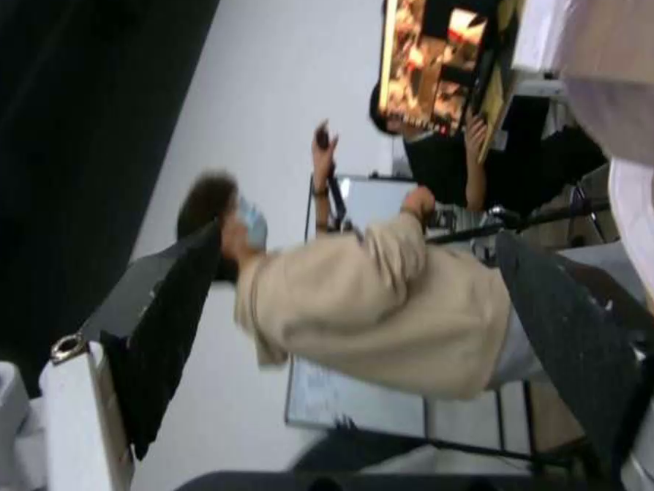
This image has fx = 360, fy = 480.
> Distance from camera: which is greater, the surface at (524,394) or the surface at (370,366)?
The surface at (524,394) sits farther back.
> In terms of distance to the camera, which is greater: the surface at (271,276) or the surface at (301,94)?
My answer is the surface at (301,94).
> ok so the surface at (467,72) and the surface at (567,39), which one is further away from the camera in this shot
I'd go with the surface at (467,72).
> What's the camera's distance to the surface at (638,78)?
Roughly 328 mm from the viewpoint.
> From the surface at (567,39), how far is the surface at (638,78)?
approx 74 mm
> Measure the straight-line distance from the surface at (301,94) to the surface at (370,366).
About 2758 mm, straight-line.
